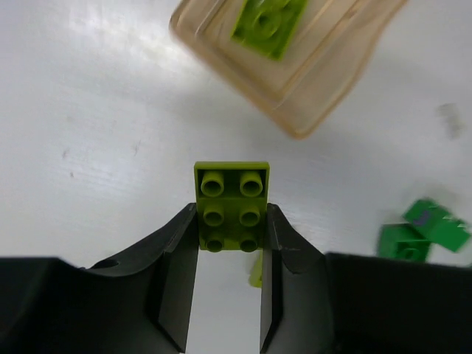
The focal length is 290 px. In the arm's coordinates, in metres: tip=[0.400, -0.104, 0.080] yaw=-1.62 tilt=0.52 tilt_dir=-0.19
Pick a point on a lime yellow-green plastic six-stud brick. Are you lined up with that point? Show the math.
Lime yellow-green plastic six-stud brick: at (231, 194)
Spot straight below the gripper: (220, 168)
Offset right in the picture ~ 0.003 m
Offset up in the picture ~ 0.015 m, after correcting for the viewing angle (in raw pixels, the point is below the landing spot)
Picture right, in the arm's axes = (cos(yaw), sin(yaw)) = (cos(-1.62), sin(-1.62)) = (-0.049, -0.999)
Picture up, in the arm's axes = (-sin(yaw), cos(yaw)) = (0.999, -0.049)
Move = offset right * picture right + offset up * picture up = 0.003 * (-0.049, -0.999) + 0.015 * (0.999, -0.049) = (0.015, -0.004) m
Target = tip + move = (0.400, -0.104) + (0.015, -0.004) = (0.415, -0.108) m
Distance to move = sqrt(0.015**2 + (-0.004)**2) = 0.016 m
Lined up (within 0.02 m)? 0.016 < 0.02, so yes
